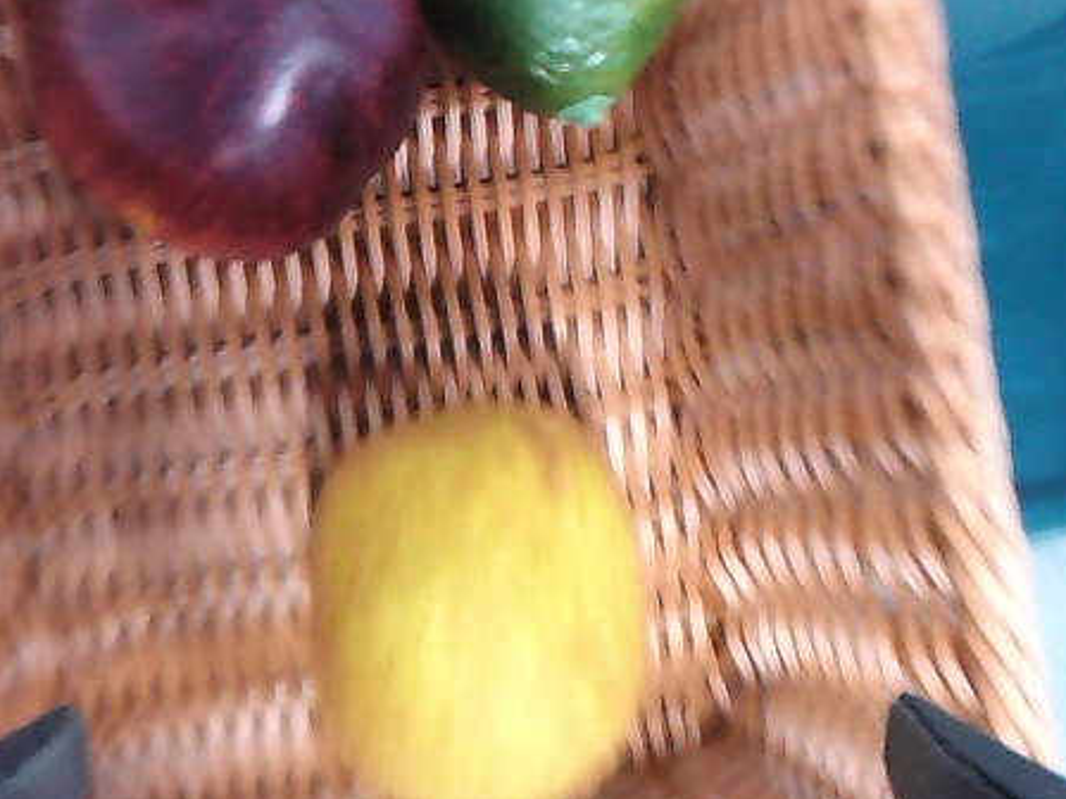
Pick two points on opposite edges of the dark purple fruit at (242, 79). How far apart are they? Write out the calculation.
Real span: about 5.8 cm
Endpoints: (34, 79), (419, 79)
Apparent span = 419 - 34 = 385 px
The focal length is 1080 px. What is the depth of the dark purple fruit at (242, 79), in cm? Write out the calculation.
Distance = focal length * real span / apparent span = 1080 * 5.8 / 385 = 16.3 cm
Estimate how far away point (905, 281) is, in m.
0.171
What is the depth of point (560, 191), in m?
0.216
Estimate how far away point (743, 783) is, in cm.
21.3
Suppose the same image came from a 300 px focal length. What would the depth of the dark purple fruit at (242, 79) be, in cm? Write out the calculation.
Distance = focal length * real span / apparent span = 300 * 5.8 / 385 = 4.5 cm
